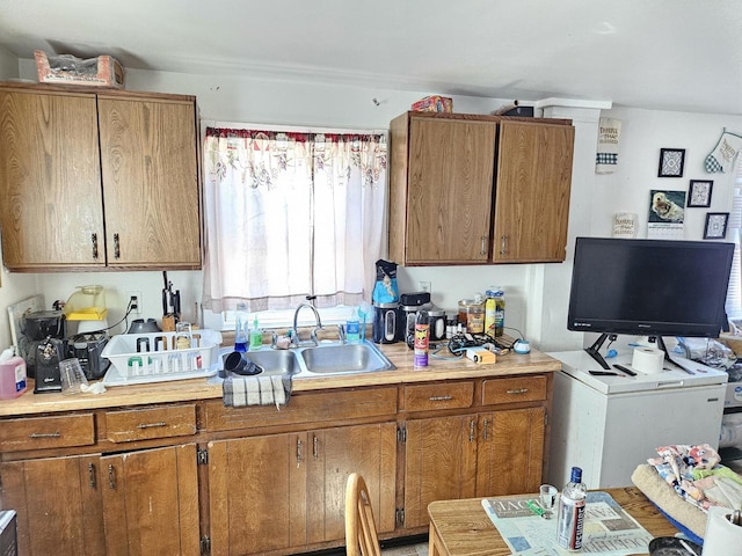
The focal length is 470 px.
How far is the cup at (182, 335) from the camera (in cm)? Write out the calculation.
Opposite edges: (184, 321), (183, 349)
Physical span: about 13.7 cm
Apparent span = sqrt((184 - 183)^2 + (349 - 321)^2) = 28 px
Depth = focal length * physical span / apparent span = 470 * 13.7 / 28 = 230.0 cm
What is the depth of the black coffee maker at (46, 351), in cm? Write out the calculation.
Opposite edges: (43, 310), (43, 392)
Physical span: about 35.0 cm
Apparent span = 392 - 310 = 82 px
Depth = focal length * physical span / apparent span = 470 * 35.0 / 82 = 200.6 cm
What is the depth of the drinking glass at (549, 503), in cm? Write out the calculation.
Opposite edges: (549, 484), (546, 518)
Physical span: about 9.8 cm
Apparent span = sqrt((549 - 546)^2 + (518 - 484)^2) = 34 px
Depth = focal length * physical span / apparent span = 470 * 9.8 / 34 = 135.5 cm
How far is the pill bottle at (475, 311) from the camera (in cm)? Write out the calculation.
Opposite edges: (476, 294), (476, 333)
Physical span: about 23.7 cm
Apparent span = 333 - 294 = 39 px
Depth = focal length * physical span / apparent span = 470 * 23.7 / 39 = 285.6 cm
